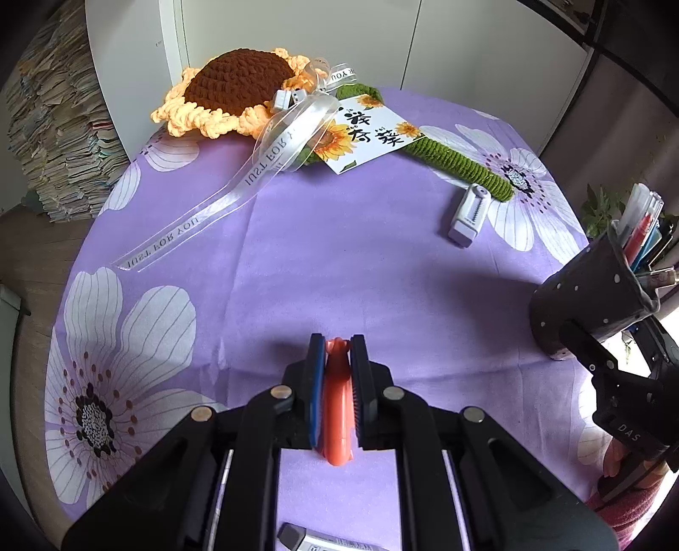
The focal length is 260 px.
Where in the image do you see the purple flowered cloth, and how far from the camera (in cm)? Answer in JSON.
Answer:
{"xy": [340, 263], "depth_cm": 17.1}

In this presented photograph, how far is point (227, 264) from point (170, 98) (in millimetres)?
247

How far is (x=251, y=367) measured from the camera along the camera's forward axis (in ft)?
0.435

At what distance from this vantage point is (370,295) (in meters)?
0.162

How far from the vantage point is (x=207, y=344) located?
135 millimetres

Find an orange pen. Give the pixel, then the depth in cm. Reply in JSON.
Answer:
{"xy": [338, 407], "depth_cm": 10.3}

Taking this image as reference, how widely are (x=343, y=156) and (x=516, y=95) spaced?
68.1cm

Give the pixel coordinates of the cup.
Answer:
[586,305]

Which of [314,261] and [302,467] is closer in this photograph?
[302,467]

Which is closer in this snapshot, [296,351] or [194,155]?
[296,351]

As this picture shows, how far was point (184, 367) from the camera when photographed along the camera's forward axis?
0.414ft

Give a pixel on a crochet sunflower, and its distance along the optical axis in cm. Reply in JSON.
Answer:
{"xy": [238, 89], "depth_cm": 19.4}

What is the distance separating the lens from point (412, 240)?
187 mm

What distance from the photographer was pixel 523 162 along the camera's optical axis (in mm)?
283

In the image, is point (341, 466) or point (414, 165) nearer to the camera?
point (341, 466)

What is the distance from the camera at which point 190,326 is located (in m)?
0.139

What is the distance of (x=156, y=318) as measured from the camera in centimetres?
13.7

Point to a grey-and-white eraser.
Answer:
(323,541)

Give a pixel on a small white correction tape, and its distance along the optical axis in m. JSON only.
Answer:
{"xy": [467, 212], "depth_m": 0.190}

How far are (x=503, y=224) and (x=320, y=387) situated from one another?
0.737ft

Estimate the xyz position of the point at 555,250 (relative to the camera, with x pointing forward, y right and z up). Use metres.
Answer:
(0.206, 0.228, 0.028)

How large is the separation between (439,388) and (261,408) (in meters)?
0.111

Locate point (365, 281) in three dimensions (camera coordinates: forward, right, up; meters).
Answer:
(0.166, 0.016, -0.003)
